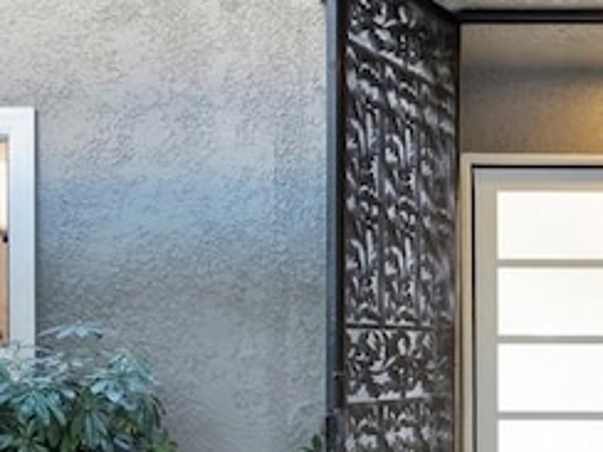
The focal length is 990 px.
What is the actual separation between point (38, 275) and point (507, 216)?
7.17 feet

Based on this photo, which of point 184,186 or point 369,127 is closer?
point 369,127

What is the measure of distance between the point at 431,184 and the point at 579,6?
91 centimetres

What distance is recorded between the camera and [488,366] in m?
4.78

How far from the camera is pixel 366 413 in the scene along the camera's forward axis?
327 centimetres

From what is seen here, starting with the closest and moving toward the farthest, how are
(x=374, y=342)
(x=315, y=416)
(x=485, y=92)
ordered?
(x=374, y=342) < (x=315, y=416) < (x=485, y=92)

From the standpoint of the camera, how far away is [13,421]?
3.37 meters

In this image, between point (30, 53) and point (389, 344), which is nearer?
point (389, 344)

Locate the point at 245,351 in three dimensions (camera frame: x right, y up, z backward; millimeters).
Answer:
(-224, -523, -4107)

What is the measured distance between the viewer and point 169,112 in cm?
425

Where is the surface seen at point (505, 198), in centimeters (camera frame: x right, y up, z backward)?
(101, 13, -484)

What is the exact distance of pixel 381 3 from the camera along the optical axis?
139 inches

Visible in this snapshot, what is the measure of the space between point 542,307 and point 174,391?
1851 mm

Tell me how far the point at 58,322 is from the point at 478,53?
2.20 meters

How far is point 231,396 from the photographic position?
4093mm

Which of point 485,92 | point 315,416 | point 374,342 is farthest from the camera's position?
point 485,92

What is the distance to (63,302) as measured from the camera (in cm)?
423

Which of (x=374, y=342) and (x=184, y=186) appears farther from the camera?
(x=184, y=186)

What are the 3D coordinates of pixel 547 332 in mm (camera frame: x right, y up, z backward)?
(1213, -520, -4756)

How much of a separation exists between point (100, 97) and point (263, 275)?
3.24ft

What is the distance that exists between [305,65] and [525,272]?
1517mm

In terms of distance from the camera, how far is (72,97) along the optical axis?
4.30 metres

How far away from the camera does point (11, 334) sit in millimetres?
4203
